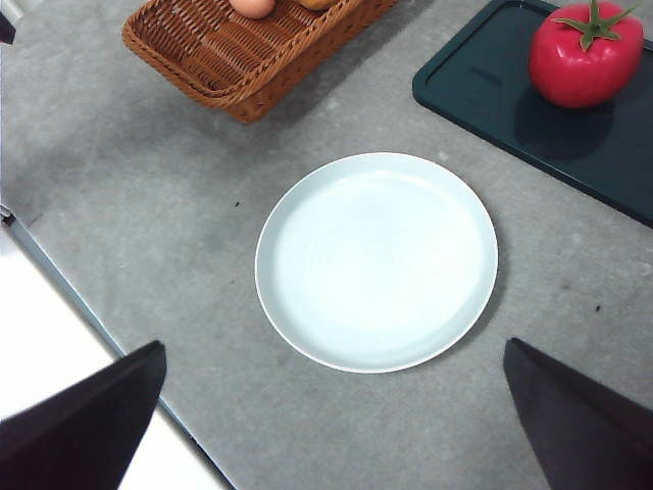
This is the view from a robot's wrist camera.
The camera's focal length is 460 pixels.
(1) Lateral offset direction of the tomato at [584, 56] relative to the TCP: left or right?
Solution: right
(2) I need to point straight at the tray at [490, 92]. How much left/right, how much up/down? Give it in mm. A rough figure will do.
Solution: 140 right / 49 up
(3) With a tolerance of 40 mm, is the gripper pointed at the plate at [377, 260]? (yes/no)
Solution: no
(4) In the gripper frame, how far must I translate up or down so I'm aligned with the tomato at [584, 56]? Give it in mm. A rough figure will do.
Solution: 78 up
